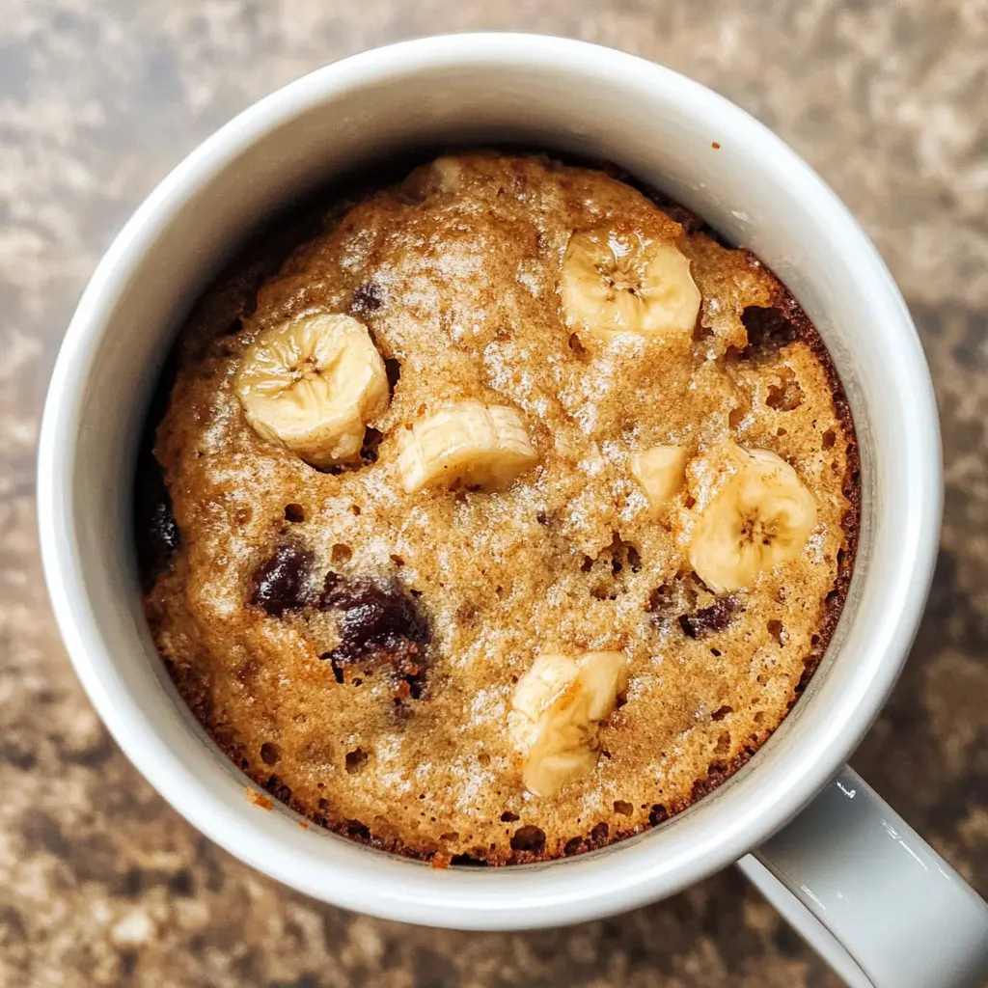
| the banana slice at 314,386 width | 1.7 cm |
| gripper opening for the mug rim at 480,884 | 9.3 cm |
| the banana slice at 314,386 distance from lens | 19.7 cm |
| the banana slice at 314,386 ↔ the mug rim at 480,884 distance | 5.8 cm |
